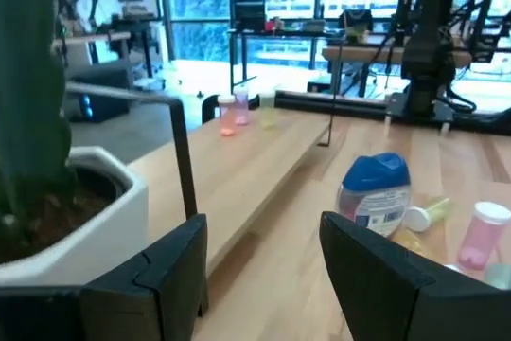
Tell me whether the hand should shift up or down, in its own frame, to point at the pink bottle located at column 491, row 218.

down

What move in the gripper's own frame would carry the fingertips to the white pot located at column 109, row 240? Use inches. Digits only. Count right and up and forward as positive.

(-2.8, -1.0, 1.2)

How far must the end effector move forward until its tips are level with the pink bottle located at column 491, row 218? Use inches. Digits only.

5.5

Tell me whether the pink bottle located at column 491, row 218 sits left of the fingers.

no

